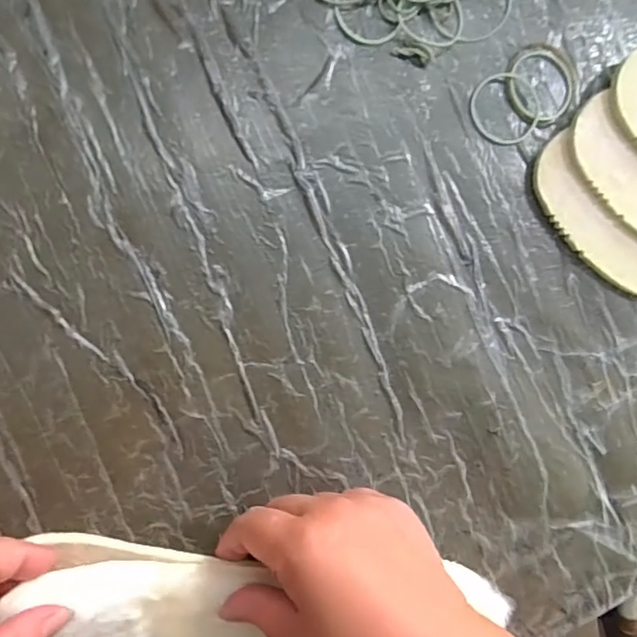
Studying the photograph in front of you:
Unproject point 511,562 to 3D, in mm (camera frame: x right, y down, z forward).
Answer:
(116, 147, 331)

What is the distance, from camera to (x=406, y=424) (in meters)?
0.323

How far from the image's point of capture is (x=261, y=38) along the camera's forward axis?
0.309 meters

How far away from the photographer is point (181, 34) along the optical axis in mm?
303

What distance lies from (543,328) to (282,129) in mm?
196

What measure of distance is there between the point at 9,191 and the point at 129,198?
0.197 feet

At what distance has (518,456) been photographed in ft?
1.078

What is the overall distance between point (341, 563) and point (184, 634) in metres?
0.104

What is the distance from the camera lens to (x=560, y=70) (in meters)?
0.333

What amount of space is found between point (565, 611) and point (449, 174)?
27.1cm

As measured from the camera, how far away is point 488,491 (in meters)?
0.328

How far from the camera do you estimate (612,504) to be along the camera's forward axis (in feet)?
1.107

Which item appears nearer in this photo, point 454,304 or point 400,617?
point 400,617

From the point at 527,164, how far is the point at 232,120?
176 millimetres

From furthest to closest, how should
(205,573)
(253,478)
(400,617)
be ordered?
1. (253,478)
2. (205,573)
3. (400,617)

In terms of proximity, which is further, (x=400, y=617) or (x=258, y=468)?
(x=258, y=468)

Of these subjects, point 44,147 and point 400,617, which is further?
point 44,147

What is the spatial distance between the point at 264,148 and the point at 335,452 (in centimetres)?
17.7

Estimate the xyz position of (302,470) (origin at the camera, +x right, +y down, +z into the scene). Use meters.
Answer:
(-0.009, 0.086, 0.313)

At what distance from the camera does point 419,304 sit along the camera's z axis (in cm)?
32.3

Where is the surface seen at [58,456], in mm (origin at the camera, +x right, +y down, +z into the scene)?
(-138, 73, 293)

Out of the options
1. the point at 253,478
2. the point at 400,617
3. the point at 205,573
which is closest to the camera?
the point at 400,617

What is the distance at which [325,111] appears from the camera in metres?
0.315
